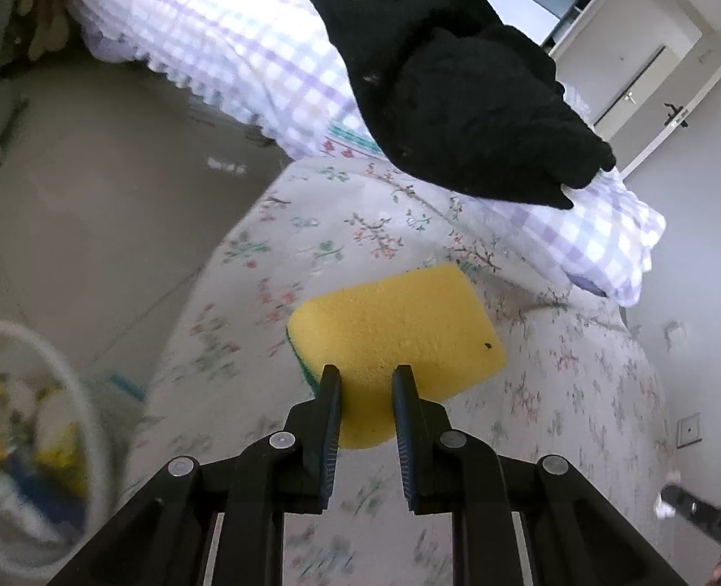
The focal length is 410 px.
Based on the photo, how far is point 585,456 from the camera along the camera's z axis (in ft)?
1.001

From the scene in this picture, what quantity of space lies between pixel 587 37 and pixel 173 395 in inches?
146.33

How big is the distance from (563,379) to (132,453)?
0.429 m

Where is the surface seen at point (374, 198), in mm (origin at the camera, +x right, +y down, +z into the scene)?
(13, -90, 319)

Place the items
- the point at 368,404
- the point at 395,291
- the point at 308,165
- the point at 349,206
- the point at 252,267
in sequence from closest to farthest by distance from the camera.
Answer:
1. the point at 368,404
2. the point at 395,291
3. the point at 252,267
4. the point at 349,206
5. the point at 308,165

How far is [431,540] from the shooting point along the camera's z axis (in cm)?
19.9

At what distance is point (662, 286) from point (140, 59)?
83.14 inches

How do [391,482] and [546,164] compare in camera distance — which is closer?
[391,482]

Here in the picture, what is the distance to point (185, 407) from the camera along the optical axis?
19.1cm

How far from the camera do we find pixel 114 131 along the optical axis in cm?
62.6

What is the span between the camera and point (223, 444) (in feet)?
0.613

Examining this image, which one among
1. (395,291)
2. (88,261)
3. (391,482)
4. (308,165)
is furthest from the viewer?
(88,261)

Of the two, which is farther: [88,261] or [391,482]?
[88,261]

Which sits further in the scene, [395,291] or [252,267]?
[252,267]

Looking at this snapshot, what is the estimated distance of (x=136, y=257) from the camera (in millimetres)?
531

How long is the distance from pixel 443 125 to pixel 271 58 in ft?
0.870

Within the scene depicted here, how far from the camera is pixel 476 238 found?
0.337 meters

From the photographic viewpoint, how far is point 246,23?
375 millimetres

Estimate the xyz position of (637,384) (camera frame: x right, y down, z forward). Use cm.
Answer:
(47.9, 16.0, 43.3)

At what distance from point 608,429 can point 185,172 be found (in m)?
0.926

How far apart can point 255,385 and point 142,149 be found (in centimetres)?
74.0

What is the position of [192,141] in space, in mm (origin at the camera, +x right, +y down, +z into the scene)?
(-422, -375, 721)

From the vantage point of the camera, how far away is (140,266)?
1.731ft
